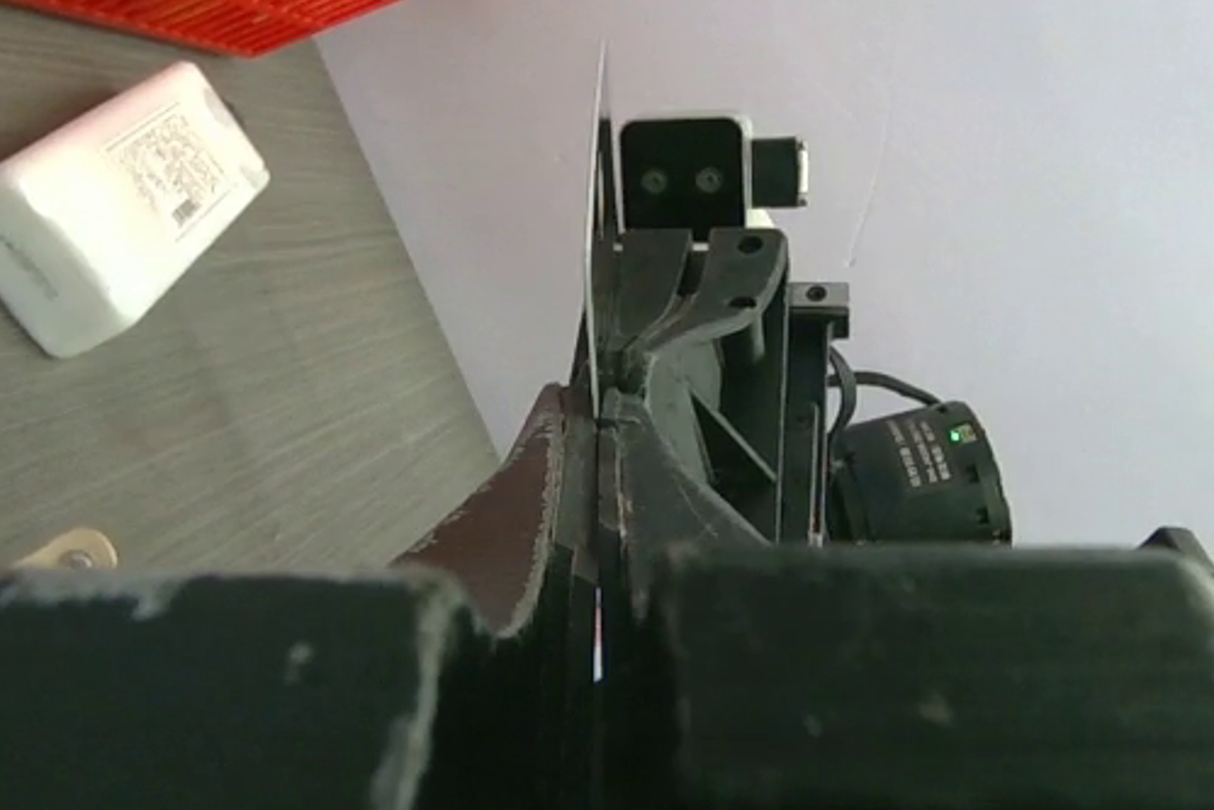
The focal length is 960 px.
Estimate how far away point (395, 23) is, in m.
0.77
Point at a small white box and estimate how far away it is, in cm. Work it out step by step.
Location: (91, 222)
Endpoints: (58, 132), (163, 289)
Span in the image = √((163 - 58)² + (289 - 132)²) = 189 px
Physical span ≈ 7.1 cm
Distance from the camera = focal length · physical span / span in the image = 960 · 7.1 / 189 = 36.1 cm
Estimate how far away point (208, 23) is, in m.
0.53
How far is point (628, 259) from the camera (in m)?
0.28
